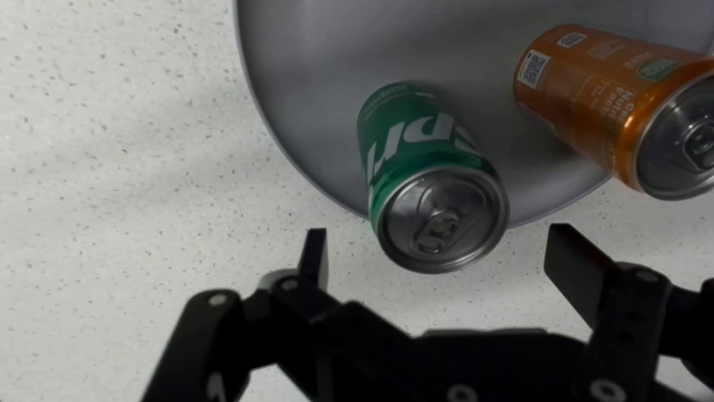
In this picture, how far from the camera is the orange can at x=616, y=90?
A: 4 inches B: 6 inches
B: 6 inches
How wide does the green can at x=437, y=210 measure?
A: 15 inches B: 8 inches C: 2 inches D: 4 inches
C: 2 inches
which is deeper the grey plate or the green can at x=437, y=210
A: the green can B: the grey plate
B: the grey plate
